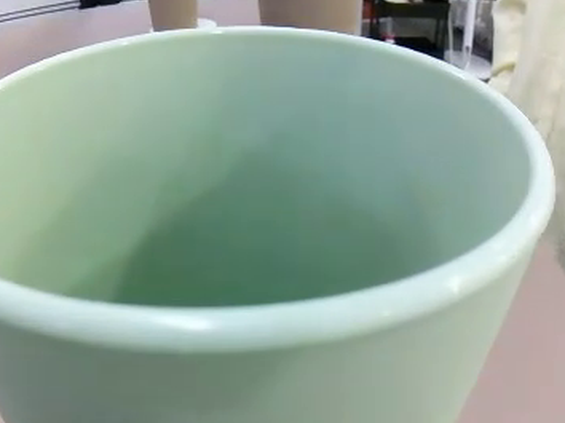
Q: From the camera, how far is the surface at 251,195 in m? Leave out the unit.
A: 0.120
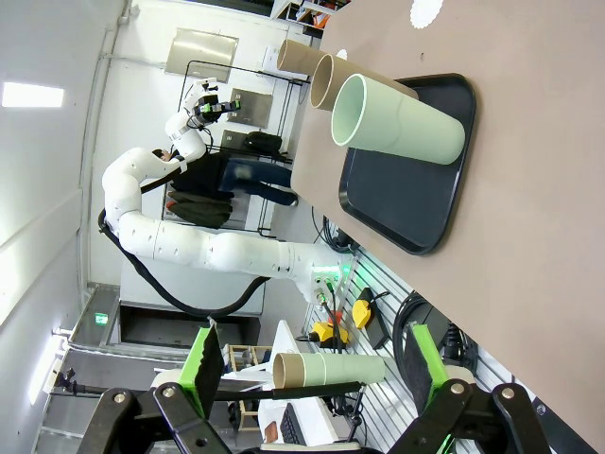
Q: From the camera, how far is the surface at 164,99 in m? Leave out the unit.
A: 3.896
